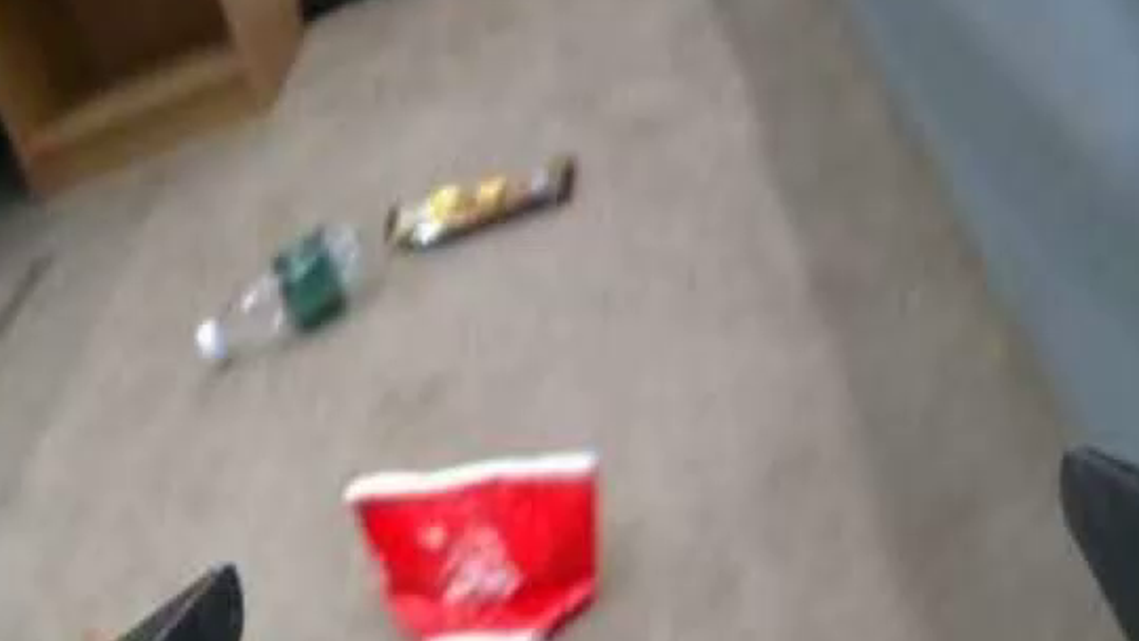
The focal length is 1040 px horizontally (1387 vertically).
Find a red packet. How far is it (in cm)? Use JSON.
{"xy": [488, 547], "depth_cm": 64.5}
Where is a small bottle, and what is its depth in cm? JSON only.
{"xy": [311, 277], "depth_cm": 100.0}
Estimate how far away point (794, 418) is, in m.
0.725
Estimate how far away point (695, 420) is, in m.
0.753
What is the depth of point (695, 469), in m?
0.718
